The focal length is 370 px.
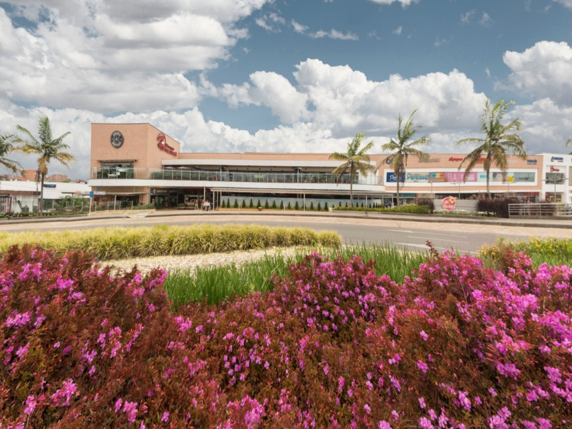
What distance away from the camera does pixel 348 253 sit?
18.9ft

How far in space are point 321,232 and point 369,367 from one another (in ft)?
34.3

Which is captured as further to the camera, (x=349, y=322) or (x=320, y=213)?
(x=320, y=213)

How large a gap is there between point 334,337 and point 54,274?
2.24m

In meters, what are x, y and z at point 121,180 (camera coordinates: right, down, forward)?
(-18.48, -3.96, 43.16)

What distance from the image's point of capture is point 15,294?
2437 mm

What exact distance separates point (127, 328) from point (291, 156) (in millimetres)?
52027

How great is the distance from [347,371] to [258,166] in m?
52.6

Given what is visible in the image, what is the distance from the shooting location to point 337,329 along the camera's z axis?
333 cm

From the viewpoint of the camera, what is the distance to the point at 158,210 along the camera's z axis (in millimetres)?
42709

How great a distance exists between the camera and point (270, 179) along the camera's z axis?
1738 inches

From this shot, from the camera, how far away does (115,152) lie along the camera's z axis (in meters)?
48.4

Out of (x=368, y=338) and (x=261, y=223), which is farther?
(x=261, y=223)

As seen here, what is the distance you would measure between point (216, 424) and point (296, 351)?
1.04m

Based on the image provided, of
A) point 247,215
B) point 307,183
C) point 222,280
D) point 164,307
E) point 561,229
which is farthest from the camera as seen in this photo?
point 307,183

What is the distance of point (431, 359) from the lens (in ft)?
6.51

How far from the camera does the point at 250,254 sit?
33.6 ft

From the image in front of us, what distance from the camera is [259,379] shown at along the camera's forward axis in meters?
2.68

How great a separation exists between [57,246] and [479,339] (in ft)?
34.4

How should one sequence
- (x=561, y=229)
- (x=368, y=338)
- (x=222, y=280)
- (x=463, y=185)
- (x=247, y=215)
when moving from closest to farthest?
(x=368, y=338)
(x=222, y=280)
(x=561, y=229)
(x=247, y=215)
(x=463, y=185)

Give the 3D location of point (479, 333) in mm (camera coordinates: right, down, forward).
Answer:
(1030, 631, 1909)

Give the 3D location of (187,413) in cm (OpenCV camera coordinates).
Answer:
(-48, 99, 190)
